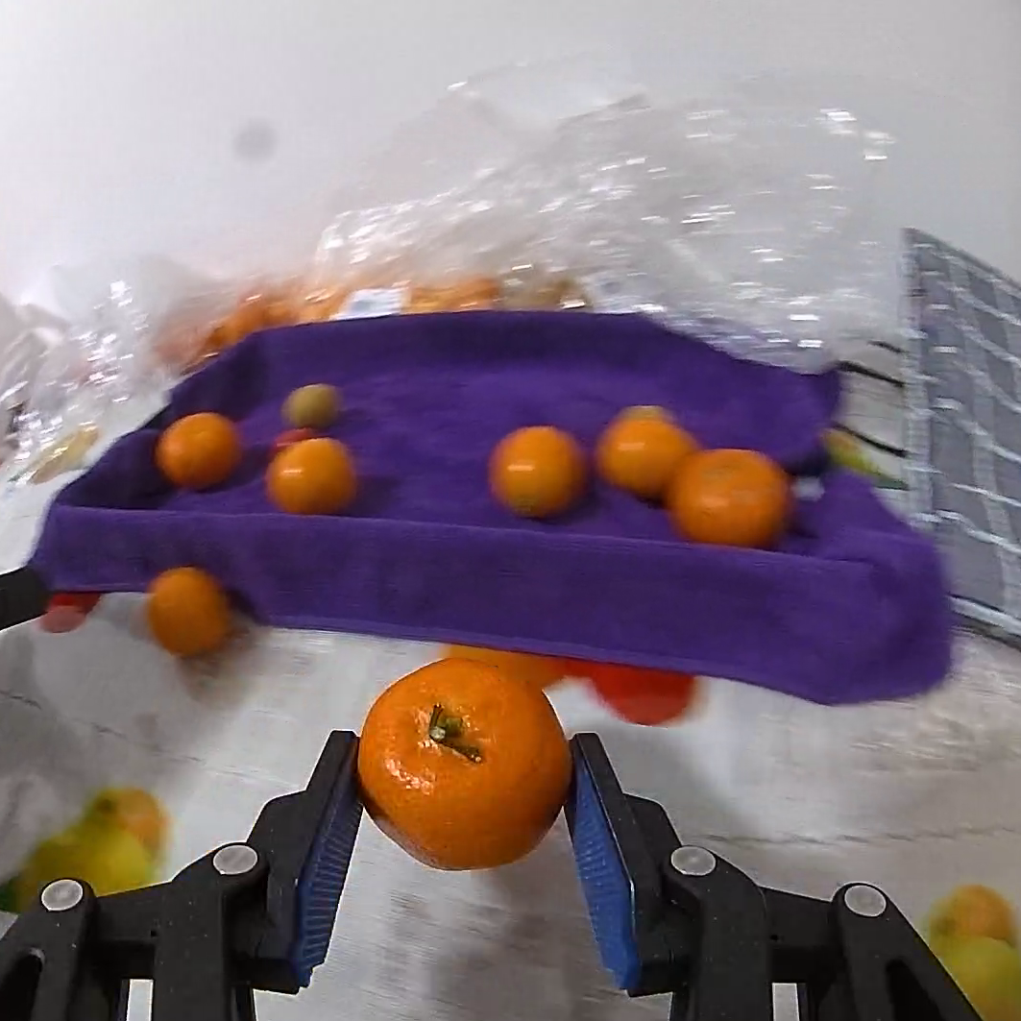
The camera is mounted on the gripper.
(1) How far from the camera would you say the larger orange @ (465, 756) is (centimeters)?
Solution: 9.8 cm
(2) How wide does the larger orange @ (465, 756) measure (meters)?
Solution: 0.039 m
